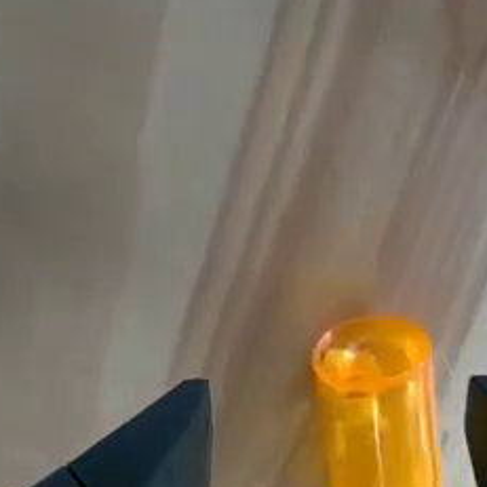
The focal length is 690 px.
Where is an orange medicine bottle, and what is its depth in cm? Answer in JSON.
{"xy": [372, 353], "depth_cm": 13.7}
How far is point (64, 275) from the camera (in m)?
0.116
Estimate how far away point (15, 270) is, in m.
0.113
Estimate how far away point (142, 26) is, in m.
0.102
